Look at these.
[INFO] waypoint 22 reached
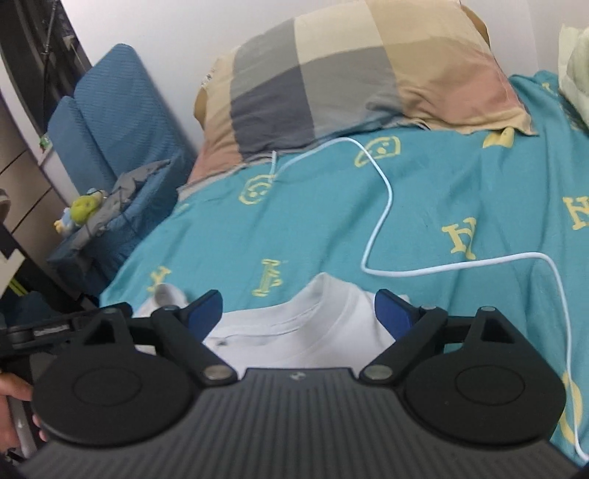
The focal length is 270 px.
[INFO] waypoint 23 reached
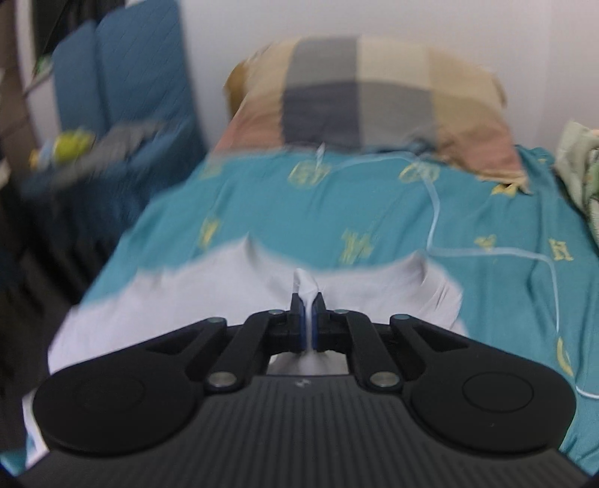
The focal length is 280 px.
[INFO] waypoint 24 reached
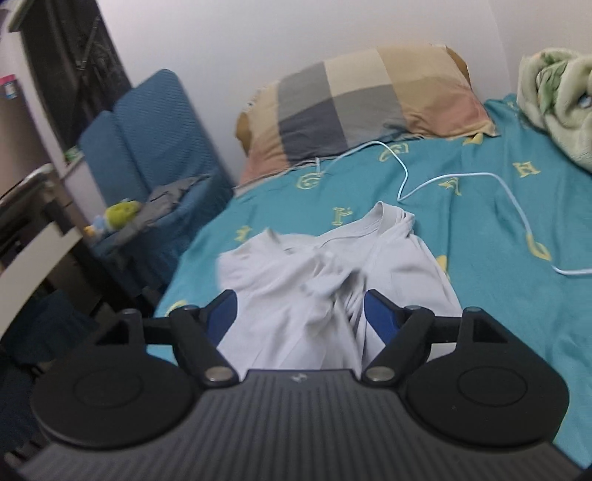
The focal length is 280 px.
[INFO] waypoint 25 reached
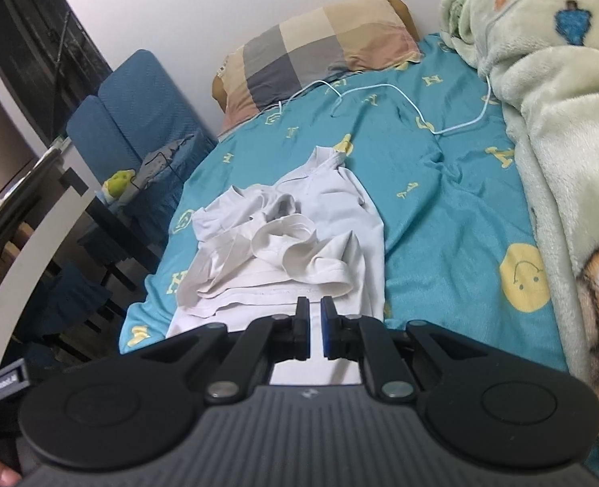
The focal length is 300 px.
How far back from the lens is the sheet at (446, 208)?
32.5 cm
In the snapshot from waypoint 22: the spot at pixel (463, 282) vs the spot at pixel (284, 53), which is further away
The spot at pixel (284, 53)
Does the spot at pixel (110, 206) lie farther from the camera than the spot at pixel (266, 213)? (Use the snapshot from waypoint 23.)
Yes
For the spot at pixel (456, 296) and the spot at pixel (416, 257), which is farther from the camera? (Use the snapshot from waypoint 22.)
The spot at pixel (416, 257)
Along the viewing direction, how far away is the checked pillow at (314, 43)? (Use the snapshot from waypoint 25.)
82.7 cm
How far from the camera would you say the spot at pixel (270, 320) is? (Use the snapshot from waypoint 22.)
22.9 cm
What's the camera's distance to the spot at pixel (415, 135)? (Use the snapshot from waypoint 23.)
53.0 cm
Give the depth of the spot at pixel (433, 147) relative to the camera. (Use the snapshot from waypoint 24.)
52.5 cm
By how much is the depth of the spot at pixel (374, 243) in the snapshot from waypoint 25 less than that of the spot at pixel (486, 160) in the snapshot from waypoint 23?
19.1 cm
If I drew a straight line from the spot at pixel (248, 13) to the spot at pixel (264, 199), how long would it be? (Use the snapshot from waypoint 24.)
76.2 cm
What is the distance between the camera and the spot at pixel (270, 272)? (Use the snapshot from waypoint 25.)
30.9 cm
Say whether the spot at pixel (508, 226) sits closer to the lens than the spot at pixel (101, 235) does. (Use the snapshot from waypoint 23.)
Yes
